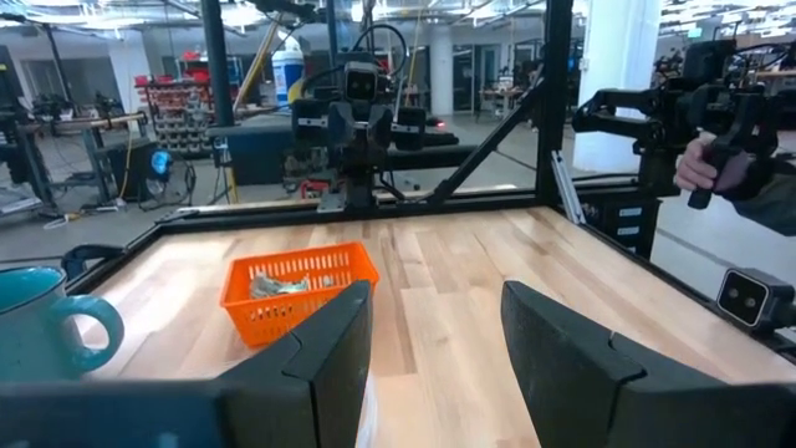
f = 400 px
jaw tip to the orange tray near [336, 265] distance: 0.39 m
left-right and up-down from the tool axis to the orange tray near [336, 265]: left by 0.09 m, down by 0.15 m
